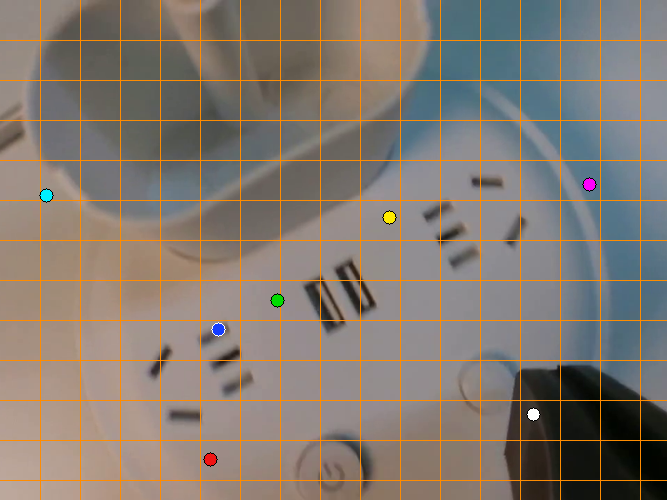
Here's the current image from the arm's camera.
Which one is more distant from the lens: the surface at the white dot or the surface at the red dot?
The surface at the red dot, it's more distant.
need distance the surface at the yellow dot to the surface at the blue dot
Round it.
~2 inches
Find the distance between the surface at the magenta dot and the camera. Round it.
It's roughly 6 inches from the lens.
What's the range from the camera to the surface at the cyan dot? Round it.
About 6 inches from the camera.
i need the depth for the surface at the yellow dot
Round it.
I'd say 6 inches.
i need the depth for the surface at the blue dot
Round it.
About 6 inches.
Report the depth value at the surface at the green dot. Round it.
Looks like 6 inches.
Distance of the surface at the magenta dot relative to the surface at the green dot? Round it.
Roughly 3 inches.
